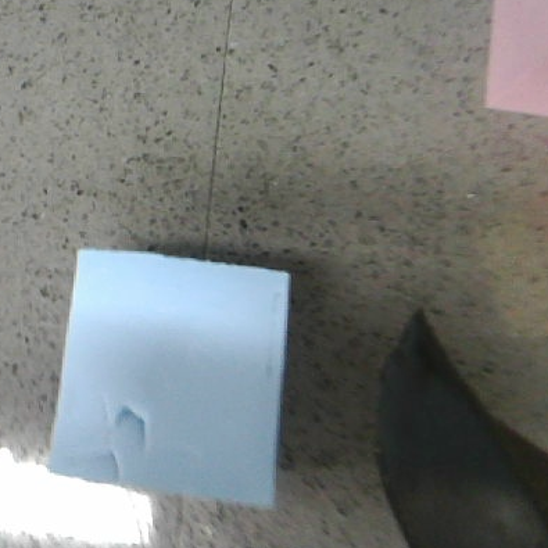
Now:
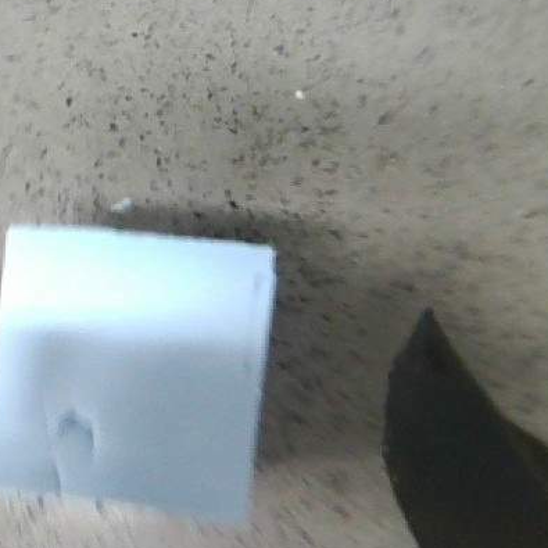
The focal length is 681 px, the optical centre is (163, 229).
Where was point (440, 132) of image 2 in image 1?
[69, 96]
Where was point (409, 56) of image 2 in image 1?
[50, 37]
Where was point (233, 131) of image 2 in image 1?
out of view
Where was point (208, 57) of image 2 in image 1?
out of view
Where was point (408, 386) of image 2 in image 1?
on the gripper
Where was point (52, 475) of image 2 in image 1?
moved
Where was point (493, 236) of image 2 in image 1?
[103, 176]
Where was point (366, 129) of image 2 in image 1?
[13, 92]
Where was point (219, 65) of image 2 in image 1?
out of view
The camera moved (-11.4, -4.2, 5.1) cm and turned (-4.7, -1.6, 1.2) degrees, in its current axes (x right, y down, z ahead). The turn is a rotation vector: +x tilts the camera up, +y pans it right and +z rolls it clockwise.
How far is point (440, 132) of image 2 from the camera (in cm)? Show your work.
In image 1: (69, 96)
Lens distortion: small
Corrected for the turn = (69, 96) rotated by (4.7, 1.6, -1.2) degrees = (83, 39)
Disparity in x = 83 − 440 = -357 px
Pixels from centre = 83 − 163 = -80 px
Depth = (focal length × move right − pixels from centre × move ahead) / disparity = (681 × (-11.4) − (-80) × 5.1) / (-357) = (-7763.4 − (-408)) / (-357) = -7355.4 / (-357) = 20.6 cm
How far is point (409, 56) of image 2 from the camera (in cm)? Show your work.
In image 1: (50, 37)
Lens distortion: small
Corrected for the turn = (50, 37) rotated by (4.7, 1.6, -1.2) degrees = (62, -22)
Disparity in x = 62 − 409 = -347 px
Pixels from centre = 62 − 163 = -101 px
Depth = (focal length × move right − pixels from centre × move ahead) / disparity = (681 × (-11.4) − (-101) × 5.1) / (-347) = (-7763.4 − (-515.1)) / (-347) = -7248.3 / (-347) = 20.9 cm
